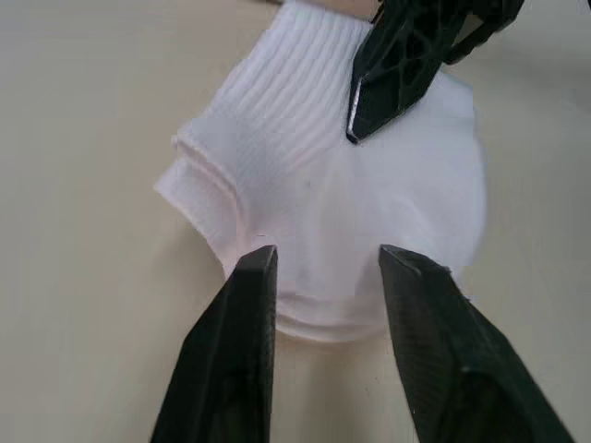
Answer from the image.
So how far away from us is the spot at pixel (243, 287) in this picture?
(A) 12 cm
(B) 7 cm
B
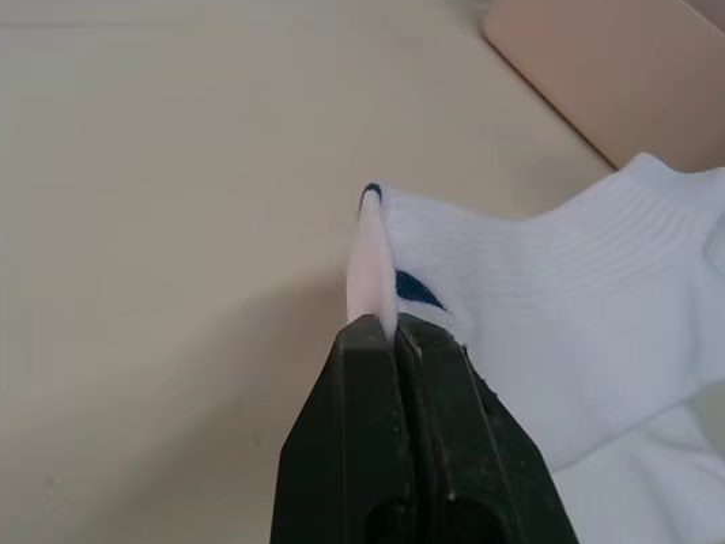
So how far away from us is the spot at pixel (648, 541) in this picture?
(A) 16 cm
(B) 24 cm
A
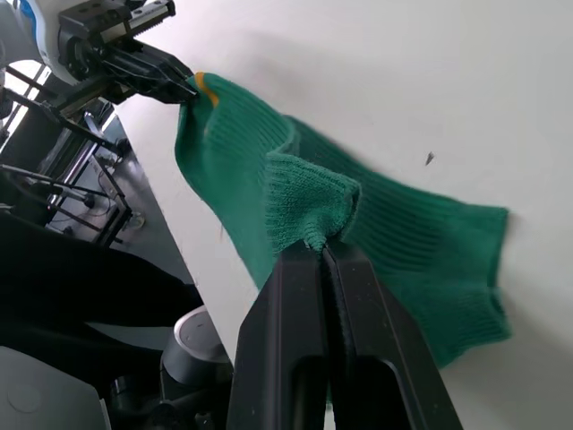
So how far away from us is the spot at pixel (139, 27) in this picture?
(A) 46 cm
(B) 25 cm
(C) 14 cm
B
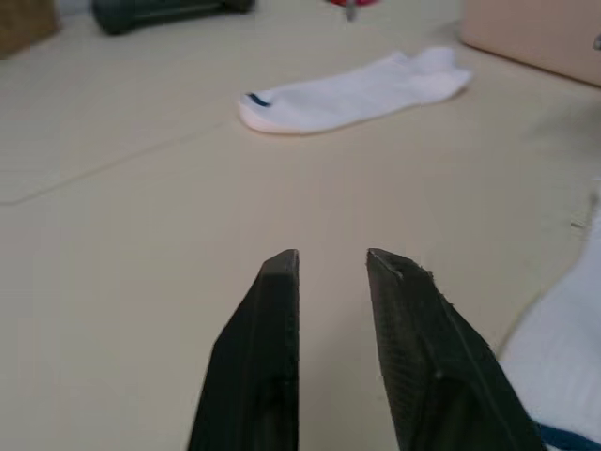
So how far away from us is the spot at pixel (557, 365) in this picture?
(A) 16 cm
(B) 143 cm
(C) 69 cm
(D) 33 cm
A
